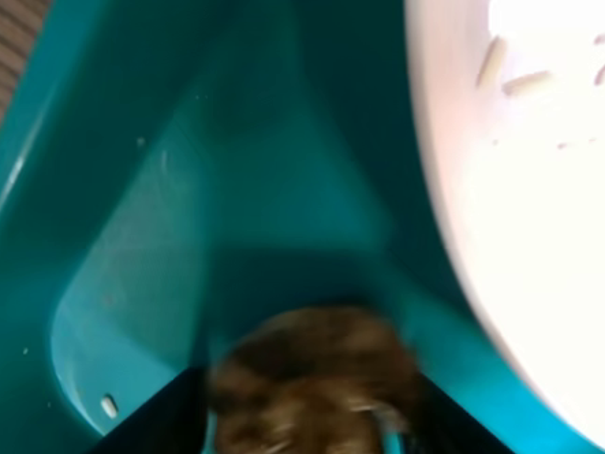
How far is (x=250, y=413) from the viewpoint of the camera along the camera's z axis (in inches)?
3.17

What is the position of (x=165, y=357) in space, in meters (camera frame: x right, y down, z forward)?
(-0.029, 0.028, 0.094)

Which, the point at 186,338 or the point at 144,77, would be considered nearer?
the point at 144,77

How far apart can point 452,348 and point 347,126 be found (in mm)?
53

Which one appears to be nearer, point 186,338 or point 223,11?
point 223,11

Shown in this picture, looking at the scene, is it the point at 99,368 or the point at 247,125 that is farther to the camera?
the point at 99,368

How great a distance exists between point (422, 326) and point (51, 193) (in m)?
0.07

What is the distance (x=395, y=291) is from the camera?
87 millimetres

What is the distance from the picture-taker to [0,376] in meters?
0.09

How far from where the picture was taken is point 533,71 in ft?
0.22

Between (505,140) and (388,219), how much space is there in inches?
0.91

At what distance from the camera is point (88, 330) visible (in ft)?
0.30

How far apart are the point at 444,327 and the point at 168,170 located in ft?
0.20

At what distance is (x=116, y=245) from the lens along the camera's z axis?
3.24 inches

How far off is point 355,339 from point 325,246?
18 millimetres

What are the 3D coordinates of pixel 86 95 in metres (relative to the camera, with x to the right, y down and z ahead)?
(-0.030, -0.018, 0.061)

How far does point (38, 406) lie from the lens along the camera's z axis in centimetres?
9.4

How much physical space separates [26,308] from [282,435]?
0.05m

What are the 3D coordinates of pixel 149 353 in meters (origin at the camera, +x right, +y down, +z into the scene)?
(-0.032, 0.027, 0.093)

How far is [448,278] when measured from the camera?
3.36 inches

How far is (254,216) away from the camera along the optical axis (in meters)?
0.08
